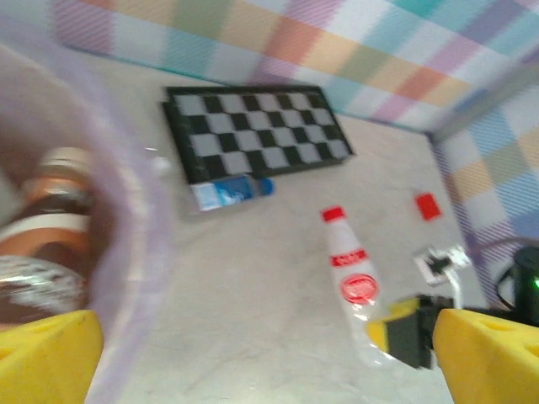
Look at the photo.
Input: The gripper tips — how far from the brown bottle seen at <50, 244>?
A. 61.3 cm
B. 13.9 cm
C. 29.2 cm
D. 6.6 cm
Output: B.
